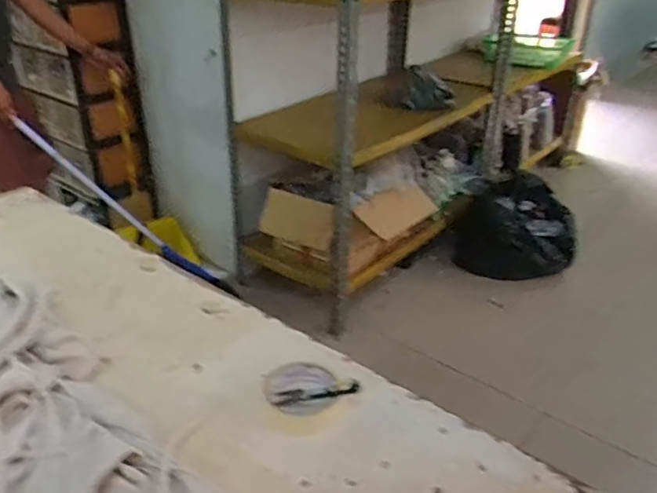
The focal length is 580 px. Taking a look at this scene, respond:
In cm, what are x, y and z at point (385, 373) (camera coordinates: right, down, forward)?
(18.9, 42.5, 194.5)

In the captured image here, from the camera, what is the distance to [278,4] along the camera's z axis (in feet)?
5.56

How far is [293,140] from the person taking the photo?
5.720 ft

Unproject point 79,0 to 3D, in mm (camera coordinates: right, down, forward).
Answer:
(-879, -870, 2050)

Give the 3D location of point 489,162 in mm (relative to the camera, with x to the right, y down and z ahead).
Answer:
(686, -360, 2476)

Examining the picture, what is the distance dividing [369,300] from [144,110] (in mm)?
1117

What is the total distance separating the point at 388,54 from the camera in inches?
96.27

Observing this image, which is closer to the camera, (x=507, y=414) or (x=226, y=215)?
(x=507, y=414)

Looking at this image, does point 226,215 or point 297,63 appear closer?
point 297,63

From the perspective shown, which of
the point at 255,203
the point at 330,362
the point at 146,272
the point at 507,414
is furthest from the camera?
the point at 255,203

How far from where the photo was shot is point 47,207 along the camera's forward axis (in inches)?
43.68

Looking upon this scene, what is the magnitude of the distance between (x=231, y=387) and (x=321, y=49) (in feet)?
3.83

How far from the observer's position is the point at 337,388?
0.63 meters

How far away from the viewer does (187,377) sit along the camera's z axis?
2.288 feet

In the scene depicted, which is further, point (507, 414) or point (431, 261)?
point (431, 261)

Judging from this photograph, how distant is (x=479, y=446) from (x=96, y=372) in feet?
1.47

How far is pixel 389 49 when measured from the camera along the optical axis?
2.40 metres

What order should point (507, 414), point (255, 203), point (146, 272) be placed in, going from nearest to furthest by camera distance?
point (146, 272) → point (507, 414) → point (255, 203)

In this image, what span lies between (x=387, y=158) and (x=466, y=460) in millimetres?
1558

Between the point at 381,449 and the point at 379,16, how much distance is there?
2046 millimetres

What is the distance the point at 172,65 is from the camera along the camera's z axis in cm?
200.3

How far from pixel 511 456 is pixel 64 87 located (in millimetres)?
2042

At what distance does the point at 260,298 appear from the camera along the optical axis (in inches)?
87.50
